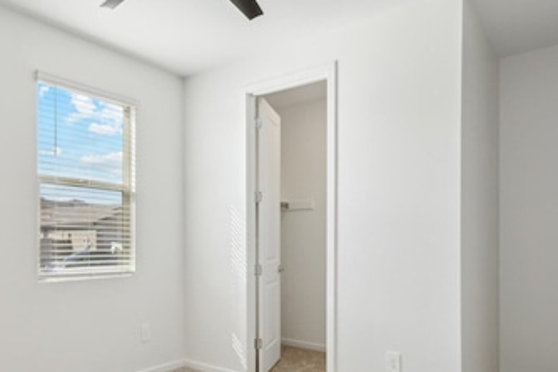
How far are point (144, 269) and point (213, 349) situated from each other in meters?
0.90

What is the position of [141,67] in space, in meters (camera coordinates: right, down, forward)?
(-1.14, -0.95, 3.88)

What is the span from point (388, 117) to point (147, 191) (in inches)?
74.5

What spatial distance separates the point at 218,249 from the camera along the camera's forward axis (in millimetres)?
3940

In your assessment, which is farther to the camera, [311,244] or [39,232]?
[311,244]

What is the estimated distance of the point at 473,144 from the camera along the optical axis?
3.28 meters

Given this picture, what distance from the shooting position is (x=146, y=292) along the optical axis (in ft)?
12.2

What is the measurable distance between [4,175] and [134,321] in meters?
1.52

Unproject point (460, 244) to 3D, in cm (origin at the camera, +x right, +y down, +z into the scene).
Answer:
(101, 35, 293)

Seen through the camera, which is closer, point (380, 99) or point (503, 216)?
point (380, 99)

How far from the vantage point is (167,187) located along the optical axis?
4016 millimetres

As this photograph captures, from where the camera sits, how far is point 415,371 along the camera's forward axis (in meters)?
2.98

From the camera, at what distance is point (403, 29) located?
3.25m

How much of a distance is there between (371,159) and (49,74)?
2.22 m

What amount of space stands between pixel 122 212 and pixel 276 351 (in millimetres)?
1905

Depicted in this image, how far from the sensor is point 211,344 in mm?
3896

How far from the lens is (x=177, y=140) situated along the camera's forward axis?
13.7ft

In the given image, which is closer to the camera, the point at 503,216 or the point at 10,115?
the point at 10,115

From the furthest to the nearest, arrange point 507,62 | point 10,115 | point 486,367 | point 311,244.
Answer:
1. point 311,244
2. point 507,62
3. point 486,367
4. point 10,115

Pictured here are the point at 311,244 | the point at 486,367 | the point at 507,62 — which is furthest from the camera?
the point at 311,244

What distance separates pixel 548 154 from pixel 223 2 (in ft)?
8.70

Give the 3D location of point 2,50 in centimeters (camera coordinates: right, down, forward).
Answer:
(-175, -85, 287)

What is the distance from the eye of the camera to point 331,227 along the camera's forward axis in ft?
11.0
